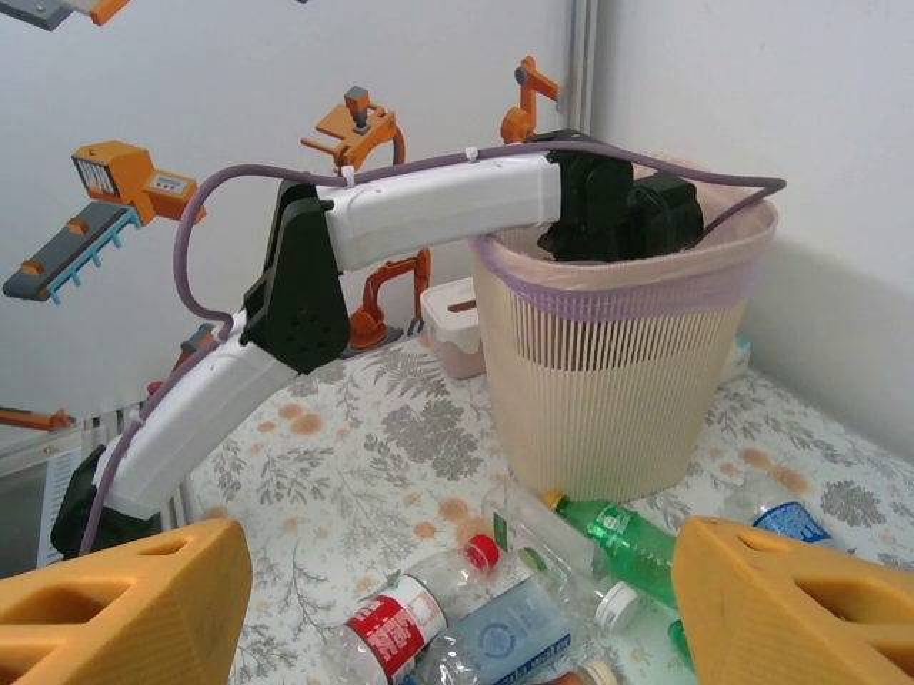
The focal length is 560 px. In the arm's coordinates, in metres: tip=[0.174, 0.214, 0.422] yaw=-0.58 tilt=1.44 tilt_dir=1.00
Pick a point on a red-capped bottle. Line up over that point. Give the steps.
Red-capped bottle: pixel (416, 615)
Spot straight below the gripper: below the image
Offset right in the image ≈ -0.054 m
Offset up in the image ≈ 0.193 m
Image right, in the arm's axes = (cos(yaw), sin(yaw)) = (cos(-0.58), sin(-0.58)) = (0.836, -0.548)
Image up, in the arm's axes = (-sin(yaw), cos(yaw)) = (0.548, 0.836)
Move = offset right · image right + offset up · image up = -0.054 · (0.836, -0.548) + 0.193 · (0.548, 0.836) = (0.061, 0.191) m
New position = tip + move = (0.174, 0.214) + (0.061, 0.191) = (0.235, 0.405) m
Length of the move = √(0.061² + 0.191²) = 0.201 m
Lined up already (within 0.02 m)? 0.201 ≥ 0.02, so no
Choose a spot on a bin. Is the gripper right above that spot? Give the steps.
Bin: pixel (614, 387)
Spot straight below the gripper: below the image
Offset right in the image ≈ 0.122 m
Offset up in the image ≈ 0.324 m
Image right, in the arm's axes = (cos(yaw), sin(yaw)) = (cos(-0.58), sin(-0.58)) = (0.836, -0.548)
Image up, in the arm's axes = (-sin(yaw), cos(yaw)) = (0.548, 0.836)
Move = offset right · image right + offset up · image up = 0.122 · (0.836, -0.548) + 0.324 · (0.548, 0.836) = (0.280, 0.204) m
New position = tip + move = (0.174, 0.214) + (0.280, 0.204) = (0.454, 0.418) m
Length of the move = √(0.280² + 0.204²) = 0.346 m
Lined up (within 0.02 m)? 0.346 ≥ 0.02, so no
